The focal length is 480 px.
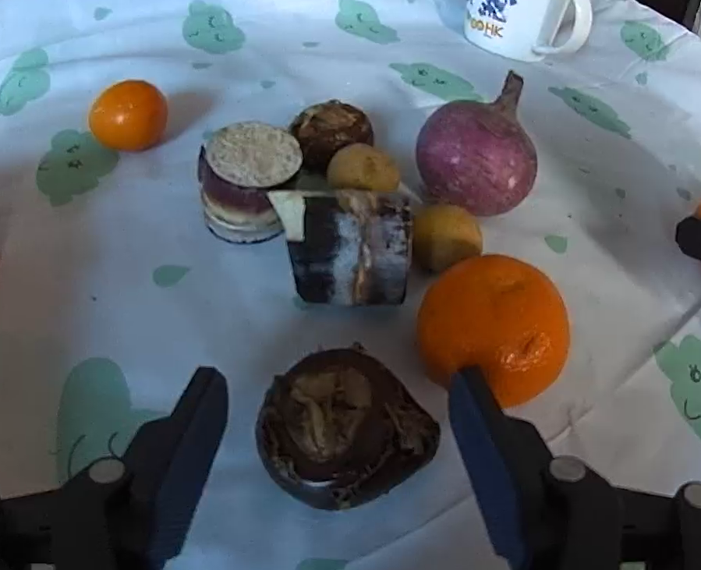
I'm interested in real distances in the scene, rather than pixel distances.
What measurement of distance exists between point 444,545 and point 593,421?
66 mm

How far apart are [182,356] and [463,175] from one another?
12.0 centimetres

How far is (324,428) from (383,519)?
0.114 feet

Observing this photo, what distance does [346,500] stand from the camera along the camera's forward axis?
106 millimetres

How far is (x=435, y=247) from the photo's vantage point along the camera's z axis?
0.165m

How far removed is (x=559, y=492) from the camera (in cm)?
7.0

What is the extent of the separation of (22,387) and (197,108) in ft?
0.565

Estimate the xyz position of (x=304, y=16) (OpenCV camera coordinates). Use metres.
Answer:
(-0.035, -0.210, 0.331)

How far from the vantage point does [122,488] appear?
0.068 m

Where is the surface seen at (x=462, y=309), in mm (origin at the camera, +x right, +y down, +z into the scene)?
(31, 7, 128)

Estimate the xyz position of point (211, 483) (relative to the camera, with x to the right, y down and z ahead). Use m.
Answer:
(-0.037, 0.055, 0.119)

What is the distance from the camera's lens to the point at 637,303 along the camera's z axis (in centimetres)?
17.5

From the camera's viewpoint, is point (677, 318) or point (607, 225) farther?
point (607, 225)

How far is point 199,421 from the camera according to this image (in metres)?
0.093

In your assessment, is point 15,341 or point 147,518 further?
point 15,341

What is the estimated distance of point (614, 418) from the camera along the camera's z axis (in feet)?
0.462

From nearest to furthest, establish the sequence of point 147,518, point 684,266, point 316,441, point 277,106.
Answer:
1. point 147,518
2. point 316,441
3. point 684,266
4. point 277,106

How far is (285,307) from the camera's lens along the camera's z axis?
0.523 ft

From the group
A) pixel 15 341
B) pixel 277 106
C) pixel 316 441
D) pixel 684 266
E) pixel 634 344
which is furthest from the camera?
pixel 277 106

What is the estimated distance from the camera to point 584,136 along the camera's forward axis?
0.262 m

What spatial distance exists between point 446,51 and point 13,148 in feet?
0.985

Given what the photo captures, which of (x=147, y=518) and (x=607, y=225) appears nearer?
(x=147, y=518)

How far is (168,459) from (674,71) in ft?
1.474
